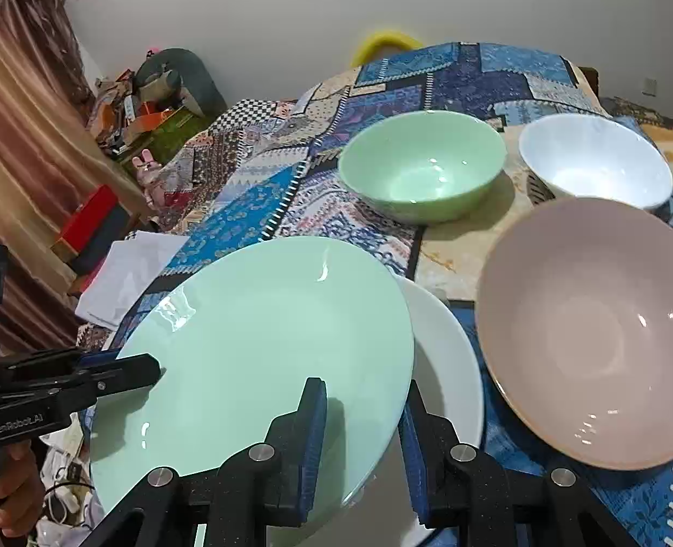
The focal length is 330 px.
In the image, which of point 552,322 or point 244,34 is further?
point 244,34

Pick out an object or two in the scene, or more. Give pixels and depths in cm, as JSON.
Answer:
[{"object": "white bowl", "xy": [596, 158], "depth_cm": 24.3}, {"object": "pink plate", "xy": [605, 329], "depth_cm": 15.6}, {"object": "green bowl", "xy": [423, 169], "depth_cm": 32.2}, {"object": "white plate", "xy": [442, 361], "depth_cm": 16.6}, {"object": "green plate", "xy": [257, 361], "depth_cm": 15.5}]

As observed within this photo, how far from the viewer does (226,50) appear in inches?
54.71

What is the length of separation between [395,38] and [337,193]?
1322 millimetres

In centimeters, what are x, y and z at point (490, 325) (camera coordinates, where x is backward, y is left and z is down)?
(-15.1, -7.6, 2.5)

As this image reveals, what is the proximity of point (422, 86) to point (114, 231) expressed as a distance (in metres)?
1.076

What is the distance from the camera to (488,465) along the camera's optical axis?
6.6 cm

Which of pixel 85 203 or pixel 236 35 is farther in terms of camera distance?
pixel 236 35

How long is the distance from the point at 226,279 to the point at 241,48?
1717 mm

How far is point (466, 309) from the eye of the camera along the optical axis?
0.202 meters

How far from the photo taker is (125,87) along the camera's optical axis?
4.460 feet

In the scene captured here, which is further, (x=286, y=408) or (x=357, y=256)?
(x=357, y=256)

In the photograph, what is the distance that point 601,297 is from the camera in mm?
168

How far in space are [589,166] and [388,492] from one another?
1.090ft

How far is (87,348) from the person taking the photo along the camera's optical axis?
0.626m

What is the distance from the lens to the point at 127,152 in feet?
4.668

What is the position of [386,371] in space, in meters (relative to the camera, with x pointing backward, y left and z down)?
(-0.119, -0.018, 0.036)

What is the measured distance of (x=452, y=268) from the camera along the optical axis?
0.226 metres
